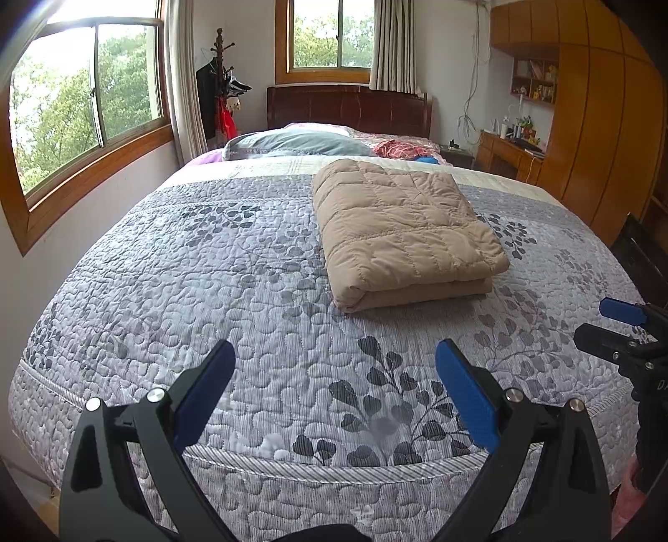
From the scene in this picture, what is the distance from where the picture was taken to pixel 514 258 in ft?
1.28

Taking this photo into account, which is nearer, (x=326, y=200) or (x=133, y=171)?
(x=326, y=200)

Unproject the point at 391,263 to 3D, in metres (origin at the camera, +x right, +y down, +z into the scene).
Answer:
(0.059, -0.011, 0.268)

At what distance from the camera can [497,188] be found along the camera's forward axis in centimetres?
65.5

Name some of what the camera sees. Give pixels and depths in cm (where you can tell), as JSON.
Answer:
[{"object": "coat rack", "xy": [222, 93], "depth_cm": 165.0}, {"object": "grey pillow", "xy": [292, 142], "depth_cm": 100.2}, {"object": "wooden wardrobe", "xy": [601, 125]}, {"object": "grey leaf-patterned bedspread", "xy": [209, 292], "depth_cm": 31.7}, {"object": "dark headboard", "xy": [347, 104], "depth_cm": 230.6}]

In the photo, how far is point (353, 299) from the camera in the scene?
277 mm

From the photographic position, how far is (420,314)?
302mm

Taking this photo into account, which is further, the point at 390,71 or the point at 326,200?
the point at 390,71

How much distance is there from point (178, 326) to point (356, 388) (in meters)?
0.23

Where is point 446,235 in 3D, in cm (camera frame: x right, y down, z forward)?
(13.7, -4.8, 29.3)

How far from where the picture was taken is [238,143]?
1.00 metres

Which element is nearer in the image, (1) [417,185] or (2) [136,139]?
(1) [417,185]

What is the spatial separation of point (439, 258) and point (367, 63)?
9.662 ft

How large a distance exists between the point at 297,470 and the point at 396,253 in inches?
9.47

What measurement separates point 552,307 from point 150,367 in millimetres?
571

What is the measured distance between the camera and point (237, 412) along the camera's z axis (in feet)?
0.68

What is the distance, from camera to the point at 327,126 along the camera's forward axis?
223.7 centimetres

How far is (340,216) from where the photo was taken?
0.33 m
